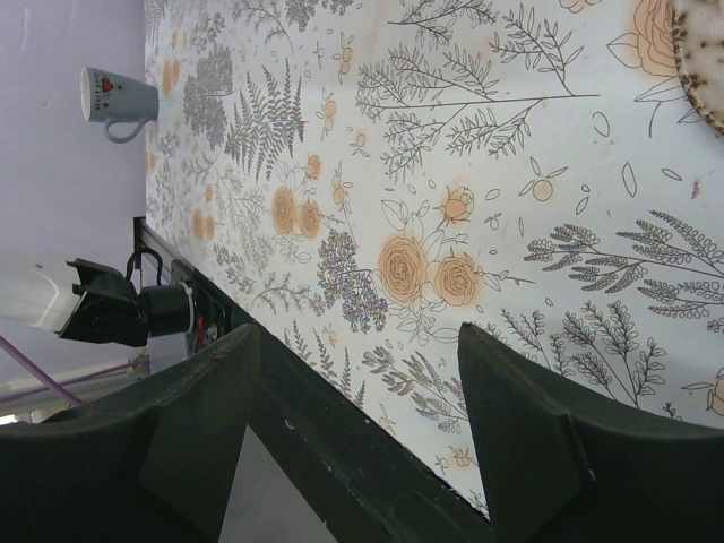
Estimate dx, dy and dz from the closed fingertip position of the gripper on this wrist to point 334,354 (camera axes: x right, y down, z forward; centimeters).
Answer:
(-2.0, 3.9, 18.0)

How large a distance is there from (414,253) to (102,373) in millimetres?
755

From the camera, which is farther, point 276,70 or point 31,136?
point 31,136

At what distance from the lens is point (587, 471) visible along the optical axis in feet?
0.211

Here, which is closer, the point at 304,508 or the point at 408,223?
the point at 408,223

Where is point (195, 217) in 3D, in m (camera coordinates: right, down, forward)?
(-0.206, -0.073, 0.547)

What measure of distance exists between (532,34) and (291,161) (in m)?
0.211

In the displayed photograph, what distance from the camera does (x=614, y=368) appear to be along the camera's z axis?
17.4cm

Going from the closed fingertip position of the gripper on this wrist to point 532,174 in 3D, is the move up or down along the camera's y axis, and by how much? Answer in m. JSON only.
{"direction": "up", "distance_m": 0.064}

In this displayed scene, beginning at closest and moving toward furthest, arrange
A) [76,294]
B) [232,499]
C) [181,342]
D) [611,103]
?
[611,103] → [76,294] → [232,499] → [181,342]

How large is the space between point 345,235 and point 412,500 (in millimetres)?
176

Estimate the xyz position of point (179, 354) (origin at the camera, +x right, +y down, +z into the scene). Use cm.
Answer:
(-27.0, 11.5, 65.2)

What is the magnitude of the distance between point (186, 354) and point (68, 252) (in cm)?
29.6

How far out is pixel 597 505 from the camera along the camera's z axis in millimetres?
63

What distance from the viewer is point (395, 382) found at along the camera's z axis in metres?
0.278

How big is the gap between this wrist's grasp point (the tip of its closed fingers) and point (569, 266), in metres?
0.098

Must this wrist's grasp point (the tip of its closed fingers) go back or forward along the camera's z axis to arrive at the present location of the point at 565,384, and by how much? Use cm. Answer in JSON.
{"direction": "back", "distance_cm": 5.7}

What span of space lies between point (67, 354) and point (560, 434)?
0.892 metres

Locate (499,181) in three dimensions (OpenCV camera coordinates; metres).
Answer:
(0.064, -0.045, 0.208)

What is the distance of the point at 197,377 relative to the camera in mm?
96

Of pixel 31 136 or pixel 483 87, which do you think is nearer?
pixel 483 87

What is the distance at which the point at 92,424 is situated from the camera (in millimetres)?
65

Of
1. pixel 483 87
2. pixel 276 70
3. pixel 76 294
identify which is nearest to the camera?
pixel 483 87

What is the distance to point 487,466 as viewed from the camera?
0.116 m

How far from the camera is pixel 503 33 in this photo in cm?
19.9

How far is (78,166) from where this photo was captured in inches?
27.34

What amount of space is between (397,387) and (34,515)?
23.6 cm
